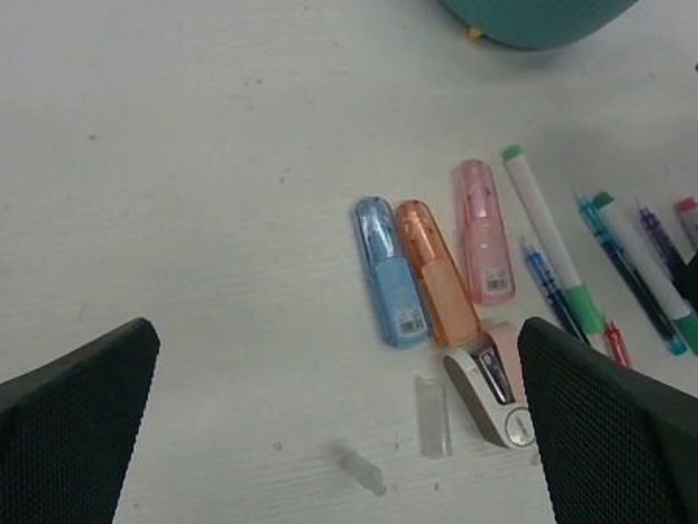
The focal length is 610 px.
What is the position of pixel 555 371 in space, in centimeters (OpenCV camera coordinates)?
(4.2, 2.3, 12.3)

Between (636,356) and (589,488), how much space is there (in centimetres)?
30.1

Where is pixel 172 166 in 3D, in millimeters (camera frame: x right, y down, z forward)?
(-95, -52, 330)

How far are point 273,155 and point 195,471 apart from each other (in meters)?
0.174

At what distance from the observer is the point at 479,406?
0.328 m

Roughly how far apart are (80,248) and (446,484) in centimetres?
23.4

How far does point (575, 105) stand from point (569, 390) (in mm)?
319

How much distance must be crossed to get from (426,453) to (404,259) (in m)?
0.108

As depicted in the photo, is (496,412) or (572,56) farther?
(572,56)

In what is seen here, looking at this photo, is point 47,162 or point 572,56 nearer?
point 47,162

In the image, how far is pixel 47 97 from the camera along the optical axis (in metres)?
0.321

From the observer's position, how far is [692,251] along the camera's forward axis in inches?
15.42

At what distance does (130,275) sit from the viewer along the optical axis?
1.042 feet

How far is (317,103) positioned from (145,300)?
0.477 ft

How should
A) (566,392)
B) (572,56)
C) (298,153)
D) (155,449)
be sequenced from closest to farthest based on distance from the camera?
1. (566,392)
2. (155,449)
3. (298,153)
4. (572,56)

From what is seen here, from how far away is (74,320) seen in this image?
0.309 m

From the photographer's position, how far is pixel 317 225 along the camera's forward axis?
342 millimetres

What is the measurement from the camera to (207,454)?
0.314 m

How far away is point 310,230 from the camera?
1.119ft

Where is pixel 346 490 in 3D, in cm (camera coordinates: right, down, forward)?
(-0.1, 12.2, 32.5)

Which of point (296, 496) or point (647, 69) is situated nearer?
point (296, 496)

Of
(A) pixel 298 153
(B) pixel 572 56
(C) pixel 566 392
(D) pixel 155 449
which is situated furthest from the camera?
(B) pixel 572 56

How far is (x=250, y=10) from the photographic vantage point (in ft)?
1.152
